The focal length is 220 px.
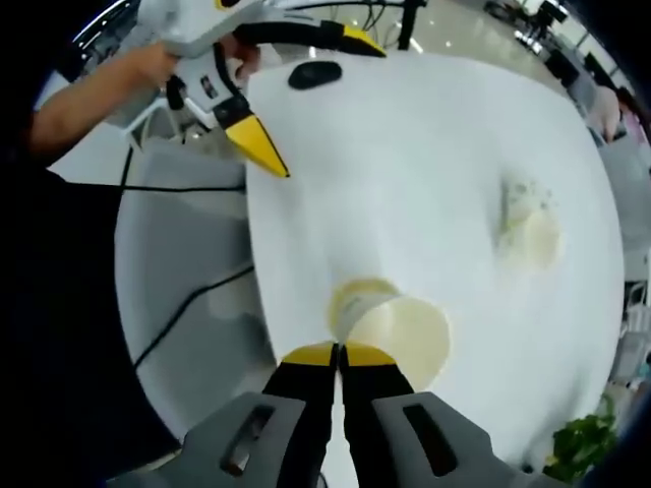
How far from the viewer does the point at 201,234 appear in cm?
24.1

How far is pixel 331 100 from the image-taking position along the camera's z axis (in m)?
0.304

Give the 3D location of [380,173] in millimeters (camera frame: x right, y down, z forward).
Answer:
(63, -103, 284)

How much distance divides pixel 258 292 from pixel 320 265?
0.112 m

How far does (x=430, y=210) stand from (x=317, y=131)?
20.5cm

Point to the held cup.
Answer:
(405, 327)

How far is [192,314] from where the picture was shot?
0.690 feet

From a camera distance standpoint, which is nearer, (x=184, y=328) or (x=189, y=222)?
(x=184, y=328)

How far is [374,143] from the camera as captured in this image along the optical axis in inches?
11.42

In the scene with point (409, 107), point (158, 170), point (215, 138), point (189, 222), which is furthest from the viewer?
point (215, 138)

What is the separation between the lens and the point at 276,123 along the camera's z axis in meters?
0.305

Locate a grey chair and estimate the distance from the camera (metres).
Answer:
(193, 275), 0.223 metres

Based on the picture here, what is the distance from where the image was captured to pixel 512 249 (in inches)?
10.24

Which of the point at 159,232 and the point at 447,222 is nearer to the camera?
the point at 159,232

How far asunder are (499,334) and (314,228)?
33.2 centimetres

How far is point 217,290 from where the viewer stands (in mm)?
251

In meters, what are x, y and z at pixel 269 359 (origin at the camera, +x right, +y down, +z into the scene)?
(-0.107, 0.180, 0.301)

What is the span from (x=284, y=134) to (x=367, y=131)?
13.0cm

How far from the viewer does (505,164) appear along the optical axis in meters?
0.275
